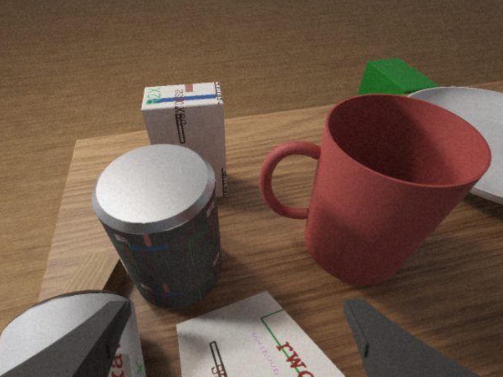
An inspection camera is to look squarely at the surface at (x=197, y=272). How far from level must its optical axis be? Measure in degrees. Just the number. 0
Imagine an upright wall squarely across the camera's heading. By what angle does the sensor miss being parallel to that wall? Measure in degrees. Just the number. 47
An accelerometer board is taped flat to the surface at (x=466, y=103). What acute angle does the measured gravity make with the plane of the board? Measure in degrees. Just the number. 59
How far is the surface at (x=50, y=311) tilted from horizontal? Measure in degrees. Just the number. 2
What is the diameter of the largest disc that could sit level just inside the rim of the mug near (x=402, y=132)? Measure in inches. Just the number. 4
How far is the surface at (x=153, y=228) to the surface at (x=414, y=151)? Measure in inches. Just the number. 8
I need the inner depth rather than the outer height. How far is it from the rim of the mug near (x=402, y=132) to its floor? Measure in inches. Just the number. 5
